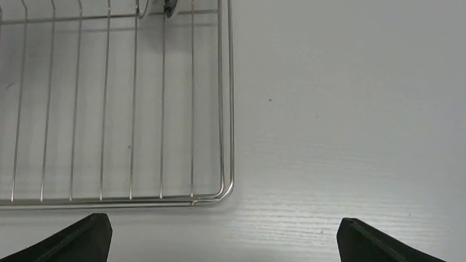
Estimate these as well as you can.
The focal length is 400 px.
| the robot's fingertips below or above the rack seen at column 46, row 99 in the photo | below |
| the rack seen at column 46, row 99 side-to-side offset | left: 191mm |
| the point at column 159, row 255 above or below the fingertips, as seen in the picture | below |
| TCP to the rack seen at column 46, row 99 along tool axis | 255mm |
